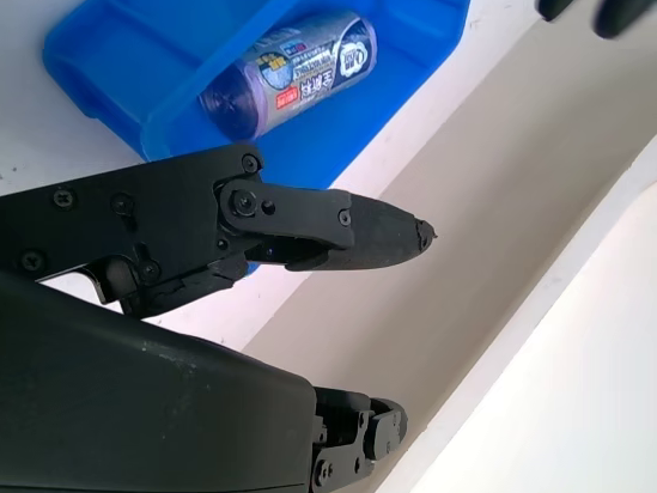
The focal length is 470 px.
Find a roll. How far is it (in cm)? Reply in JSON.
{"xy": [291, 67], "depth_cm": 25.4}
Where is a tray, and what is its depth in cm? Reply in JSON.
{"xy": [96, 75], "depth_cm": 18.0}
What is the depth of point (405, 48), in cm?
32.9
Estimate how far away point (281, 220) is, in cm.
9.3
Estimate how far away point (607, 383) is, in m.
0.642
